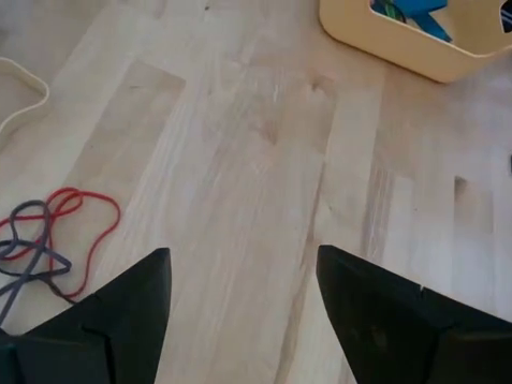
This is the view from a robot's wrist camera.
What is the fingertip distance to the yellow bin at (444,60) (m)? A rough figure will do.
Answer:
approx. 0.37m
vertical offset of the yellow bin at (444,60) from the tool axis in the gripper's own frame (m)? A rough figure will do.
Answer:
0.07m up
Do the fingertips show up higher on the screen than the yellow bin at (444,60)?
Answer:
no
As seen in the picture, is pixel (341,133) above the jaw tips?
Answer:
yes
